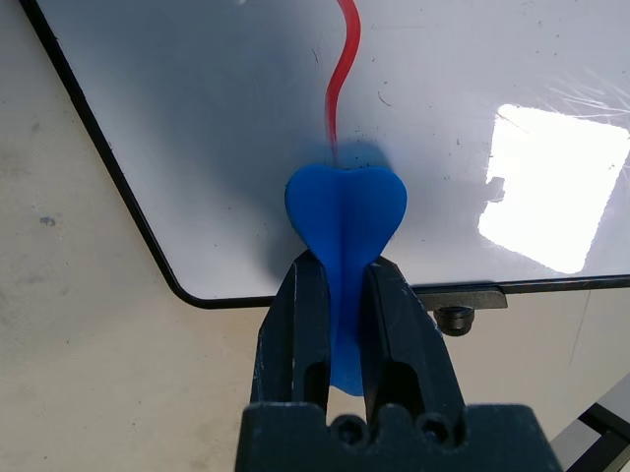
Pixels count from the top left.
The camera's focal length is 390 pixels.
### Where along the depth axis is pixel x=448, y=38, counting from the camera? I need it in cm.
11.0 centimetres

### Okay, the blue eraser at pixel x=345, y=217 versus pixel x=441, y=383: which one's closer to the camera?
pixel x=441, y=383

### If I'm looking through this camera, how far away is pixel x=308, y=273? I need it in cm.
10.3 centimetres

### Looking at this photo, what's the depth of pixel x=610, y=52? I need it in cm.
11.1 centimetres

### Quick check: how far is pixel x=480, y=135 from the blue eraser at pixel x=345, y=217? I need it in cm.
5.7 centimetres

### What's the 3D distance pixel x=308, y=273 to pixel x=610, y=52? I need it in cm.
10.9 centimetres

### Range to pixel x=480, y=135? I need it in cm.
12.6 centimetres

